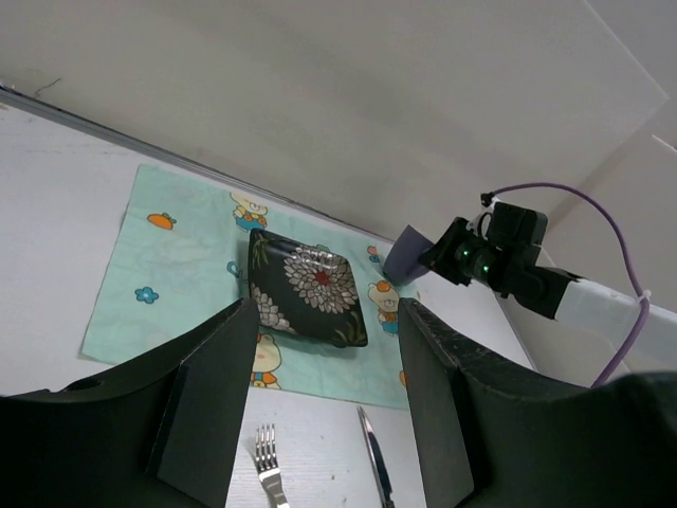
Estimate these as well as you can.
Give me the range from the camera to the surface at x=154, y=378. 7.7 cm
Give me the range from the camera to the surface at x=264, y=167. 77.9 cm
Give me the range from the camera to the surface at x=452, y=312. 87.4 cm
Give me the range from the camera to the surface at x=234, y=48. 62.0 cm
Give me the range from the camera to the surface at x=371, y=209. 90.1 cm
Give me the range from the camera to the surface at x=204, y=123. 69.5 cm
